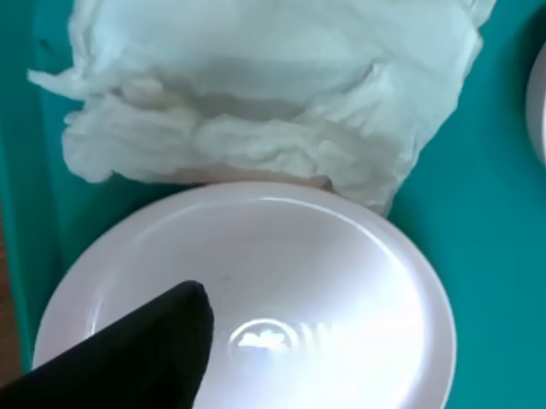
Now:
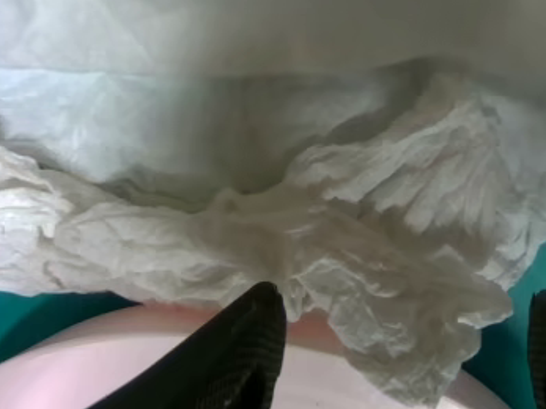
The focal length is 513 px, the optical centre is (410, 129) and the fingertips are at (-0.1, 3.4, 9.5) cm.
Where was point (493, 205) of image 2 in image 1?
[398, 130]
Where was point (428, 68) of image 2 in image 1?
[368, 62]
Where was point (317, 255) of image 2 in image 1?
[322, 141]
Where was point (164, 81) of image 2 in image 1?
[249, 62]
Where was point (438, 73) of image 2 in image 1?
[373, 64]
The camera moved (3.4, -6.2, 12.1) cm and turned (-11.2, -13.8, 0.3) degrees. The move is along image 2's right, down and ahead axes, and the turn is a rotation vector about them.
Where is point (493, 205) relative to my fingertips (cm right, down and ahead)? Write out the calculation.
Same point in image 1: (398, 130)
Lens distortion: small
Corrected for the turn = (398, 130) rotated by (11.2, 13.8, -0.3) degrees = (524, 26)
Parallax in y = 26 - 205 = -179 px
Pixels from centre = 26 - 129 = -103 px
Depth = (focal length * move down - pixels from centre * move ahead) / parallax = (513 * (-6.2) - (-103) * 12.1) / (-179) = (-3180.6 - (-1246.3)) / (-179) = -1934.3 / (-179) = 10.8 cm
Right of the camera = (x - centre x) * depth / focal length = (493 - 410) * 10.8 / 513 = 1.7 cm
Down from the camera = (y - centre y) * depth / focal length = (205 - 129) * 10.8 / 513 = 1.6 cm
Offset = (right, down, depth) - fingertips = (1.7, 1.6, 10.8) - (-0.1, 3.4, 9.5) = (1.8, -1.8, 1.3) cm
Between the fingers? no
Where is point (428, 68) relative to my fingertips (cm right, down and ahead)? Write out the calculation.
Same point in image 1: (368, 62)
Lens distortion: small
Corrected for the turn = (368, 62) rotated by (11.2, 13.8, -0.3) degrees = (493, -46)
Parallax in y = -46 - 68 = -114 px
Pixels from centre = -46 - 129 = -175 px
Depth = (focal length * move down - pixels from centre * move ahead) / parallax = (513 * (-6.2) - (-175) * 12.1) / (-114) = (-3180.6 - (-2117.5)) / (-114) = -1063.1 / (-114) = 9.3 cm
Right of the camera = (x - centre x) * depth / focal length = (428 - 410) * 9.3 / 513 = 0.3 cm
Down from the camera = (y - centre y) * depth / focal length = (68 - 129) * 9.3 / 513 = -1.1 cm
Offset = (right, down, depth) - fingertips = (0.3, -1.1, 9.3) - (-0.1, 3.4, 9.5) = (0.4, -4.5, -0.2) cm
Between the fingers? no
